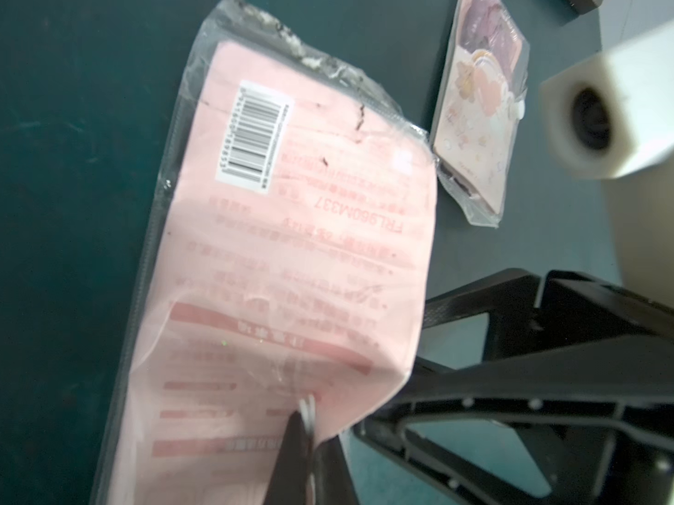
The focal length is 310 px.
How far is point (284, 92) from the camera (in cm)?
9.0
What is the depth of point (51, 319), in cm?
7.9
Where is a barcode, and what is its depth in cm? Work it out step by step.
Location: (259, 115)
Opposite edges: (239, 186), (267, 89)
Size in pixels = sqrt((267 - 239)^2 + (186 - 89)^2) = 101 px
Physical size ≈ 2.9 cm
Depth = focal length * physical size / size in pixels = 310 * 2.9 / 101 = 8.9 cm
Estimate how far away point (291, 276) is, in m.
0.084
